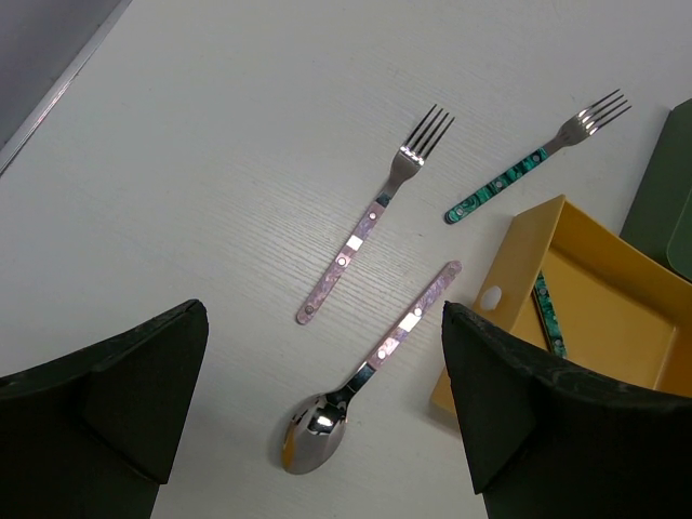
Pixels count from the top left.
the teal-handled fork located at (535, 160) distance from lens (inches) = 15.1
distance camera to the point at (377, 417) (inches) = 13.3
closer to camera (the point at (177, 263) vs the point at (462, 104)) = point at (177, 263)
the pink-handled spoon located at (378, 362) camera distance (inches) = 13.2
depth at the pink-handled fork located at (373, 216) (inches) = 14.0
